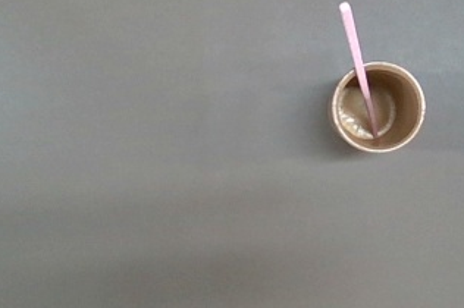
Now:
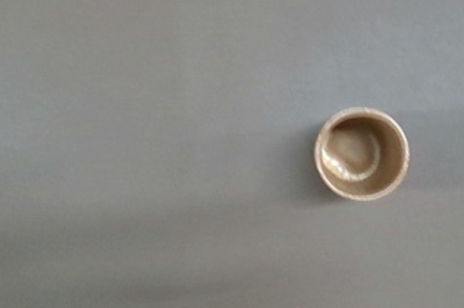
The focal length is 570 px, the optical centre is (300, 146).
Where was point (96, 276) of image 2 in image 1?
[110, 222]
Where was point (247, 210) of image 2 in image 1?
[260, 163]
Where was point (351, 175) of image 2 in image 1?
[366, 132]
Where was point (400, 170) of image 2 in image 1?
[415, 126]
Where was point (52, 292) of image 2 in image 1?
[66, 236]
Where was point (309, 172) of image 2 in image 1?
[324, 126]
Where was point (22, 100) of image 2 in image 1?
[42, 46]
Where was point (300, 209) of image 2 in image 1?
[313, 164]
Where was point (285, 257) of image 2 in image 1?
[296, 211]
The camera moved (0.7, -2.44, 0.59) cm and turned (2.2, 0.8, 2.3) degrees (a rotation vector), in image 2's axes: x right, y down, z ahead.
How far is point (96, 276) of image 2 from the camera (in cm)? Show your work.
In image 1: (110, 222)
Lens distortion: small
With the camera's turn undone = (110, 222) rotated by (-2.2, -0.8, -2.3) degrees = (104, 253)
Shift in y = 253 - 276 = -23 px
Pixels from centre = 253 - 146 = 107 px
Depth = (focal length × move down - pixels from centre × move ahead) / shift = (570 × (-2.44) - 107 × 0.59) / (-23) = (-1390.8 - 63.13) / (-23) = -1453.93 / (-23) = 63.2 cm
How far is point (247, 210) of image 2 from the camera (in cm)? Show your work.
In image 1: (260, 163)
Lens distortion: small
With the camera's turn undone = (260, 163) rotated by (-2.2, -0.8, -2.3) degrees = (253, 187)
Shift in y = 187 - 210 = -23 px
Pixels from centre = 187 - 146 = 41 px
Depth = (focal length × move down - pixels from centre × move ahead) / shift = (570 × (-2.44) - 41 × 0.59) / (-23) = (-1390.8 - 24.19) / (-23) = -1414.99 / (-23) = 61.5 cm
